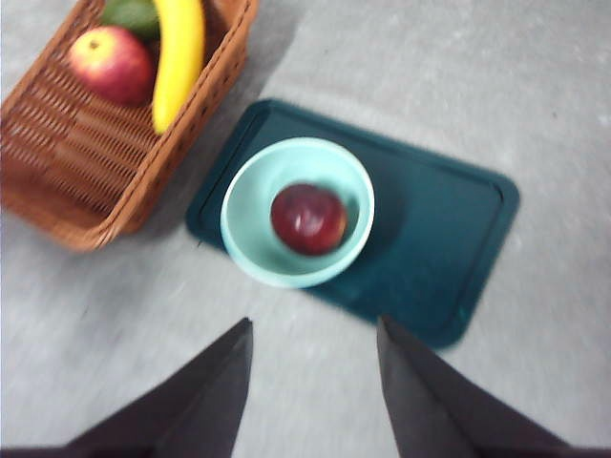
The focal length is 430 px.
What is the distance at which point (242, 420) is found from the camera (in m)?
0.346

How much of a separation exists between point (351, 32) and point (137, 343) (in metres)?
0.368

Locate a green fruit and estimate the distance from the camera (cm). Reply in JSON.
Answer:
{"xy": [134, 14], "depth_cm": 42.2}

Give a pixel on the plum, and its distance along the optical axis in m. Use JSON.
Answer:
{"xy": [308, 218], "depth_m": 0.326}

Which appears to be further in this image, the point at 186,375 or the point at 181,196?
the point at 181,196

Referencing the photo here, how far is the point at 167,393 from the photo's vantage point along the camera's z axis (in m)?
0.082

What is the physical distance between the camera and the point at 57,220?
367mm

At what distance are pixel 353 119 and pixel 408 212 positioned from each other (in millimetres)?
109

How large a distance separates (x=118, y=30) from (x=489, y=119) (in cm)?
35.3

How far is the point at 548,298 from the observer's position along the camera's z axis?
33.2cm

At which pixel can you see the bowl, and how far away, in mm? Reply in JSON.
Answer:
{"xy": [249, 223], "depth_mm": 363}

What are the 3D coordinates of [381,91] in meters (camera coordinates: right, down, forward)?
(0.066, -0.133, 0.419)

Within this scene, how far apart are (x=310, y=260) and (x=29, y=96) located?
332 millimetres

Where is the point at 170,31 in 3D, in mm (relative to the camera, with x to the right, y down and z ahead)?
(-132, -183, 401)

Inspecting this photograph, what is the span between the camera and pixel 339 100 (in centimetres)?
42.5

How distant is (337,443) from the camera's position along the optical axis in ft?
1.076

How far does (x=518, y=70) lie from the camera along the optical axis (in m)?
0.399

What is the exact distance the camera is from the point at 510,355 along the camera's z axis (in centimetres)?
32.5

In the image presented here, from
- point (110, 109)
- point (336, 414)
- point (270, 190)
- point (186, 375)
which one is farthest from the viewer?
point (110, 109)

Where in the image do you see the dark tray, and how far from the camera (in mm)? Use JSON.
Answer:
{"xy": [449, 247], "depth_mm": 356}

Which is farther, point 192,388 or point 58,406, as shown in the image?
point 58,406
